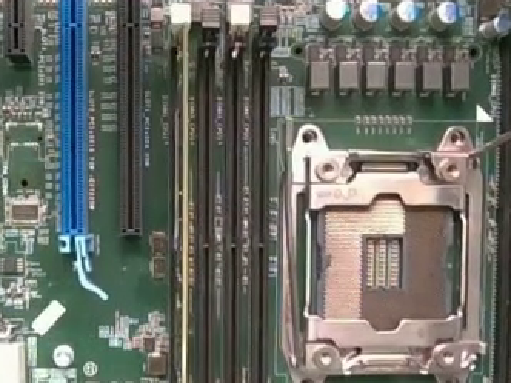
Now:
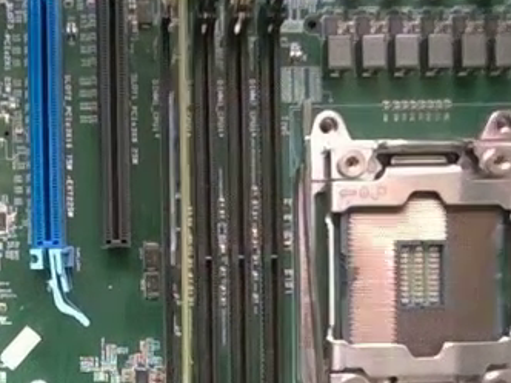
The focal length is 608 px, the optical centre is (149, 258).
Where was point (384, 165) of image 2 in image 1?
[355, 171]
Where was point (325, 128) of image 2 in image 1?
[306, 139]
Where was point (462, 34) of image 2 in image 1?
[424, 61]
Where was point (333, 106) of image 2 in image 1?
[313, 121]
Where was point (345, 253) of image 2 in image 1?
[320, 243]
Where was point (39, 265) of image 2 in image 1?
[66, 249]
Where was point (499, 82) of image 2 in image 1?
[454, 102]
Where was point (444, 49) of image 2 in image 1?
[407, 74]
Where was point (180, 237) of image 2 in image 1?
[182, 227]
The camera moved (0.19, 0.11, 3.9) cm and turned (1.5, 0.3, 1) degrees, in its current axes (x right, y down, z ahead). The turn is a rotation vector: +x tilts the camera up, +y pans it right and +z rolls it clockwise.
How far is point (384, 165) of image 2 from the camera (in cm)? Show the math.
Same point in image 1: (355, 171)
Lens distortion: small
With the camera's turn undone = (355, 171) rotated by (-1.5, -0.3, -1) degrees = (349, 184)
Shift in x = 349 − 384 = -35 px
Pixels from centre = 349 − 149 = 200 px
Depth = (focal length × move right − pixels from centre × move ahead) / shift = (608 × 0.19 − 200 × 3.9) / (-35) = (115.52 − 780) / (-35) = -664.48 / (-35) = 19.0 cm
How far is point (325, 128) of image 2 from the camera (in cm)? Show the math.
Same point in image 1: (306, 139)
Lens distortion: small
With the camera's turn undone = (306, 139) rotated by (-1.5, -0.3, -1) degrees = (300, 153)
Shift in x = 300 − 325 = -25 px
Pixels from centre = 300 − 149 = 151 px
Depth = (focal length × move right − pixels from centre × move ahead) / shift = (608 × 0.19 − 151 × 3.9) / (-25) = (115.52 − 588.9) / (-25) = -473.38 / (-25) = 18.9 cm
